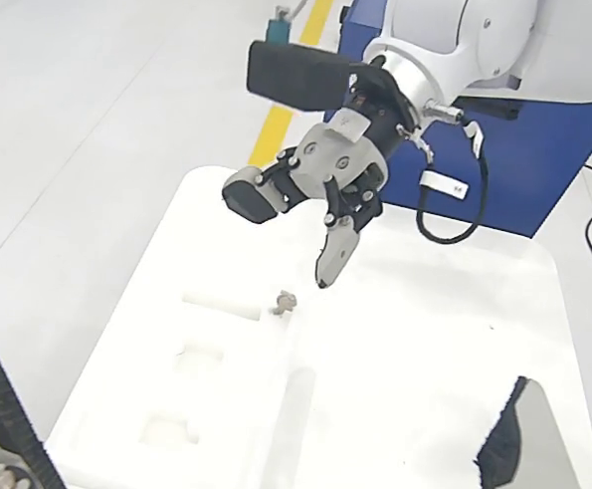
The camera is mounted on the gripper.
Work out how far the point at (x=529, y=175) is from the camera's viewpoint. Roughly is fine.
Answer: It's 0.81 m away.
Work out how far the point at (x=584, y=196) is from the camera's viewpoint. Roughly is fine.
Answer: It's 2.16 m away.
Work out how far the blue cabinet at (x=500, y=150) is from the camera's viewpoint. Roughly is fine.
Answer: It's 0.80 m away.
Work out how far the key at (x=281, y=303) is from the camera's viewpoint. Roughly is fine.
Answer: It's 0.57 m away.
Work out how far the point at (x=85, y=309) is from the camera's viewpoint. Roughly is fine.
Answer: It's 1.29 m away.
Work out how far the point at (x=567, y=23) is from the camera's viewpoint. Roughly is fine.
Answer: It's 0.41 m away.
How much is the distance from the key at (x=281, y=303) to the point at (x=85, y=309)? Roughly is fine.
Answer: ~0.93 m
What's the range from the camera to the point at (x=235, y=24)? Roughly is fine.
Answer: It's roughly 2.80 m from the lens.
